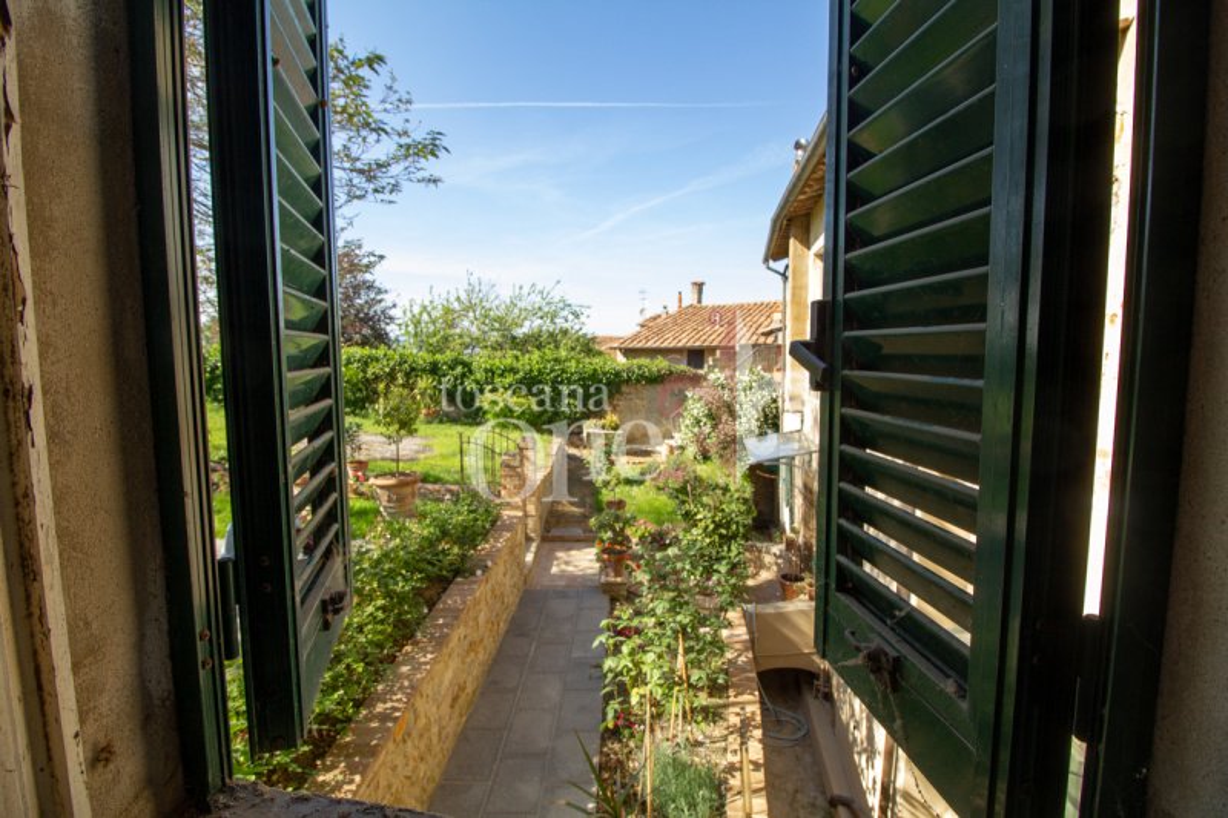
| farther from viewpoint the stone wall at x=441, y=668 vs point x=1039, y=613 | The stone wall at x=441, y=668 |
| distance between point x=134, y=19 and the stone wall at x=441, y=668 | 409 cm |
| viewer distance to point x=134, y=19 | 201 cm |
| point x=1176, y=410 depth from viewpoint | 191 cm |
| point x=1039, y=613 ↔ point x=1176, y=410 distance | 63 cm |
| point x=1213, y=252 depth (from camera) | 188 cm |
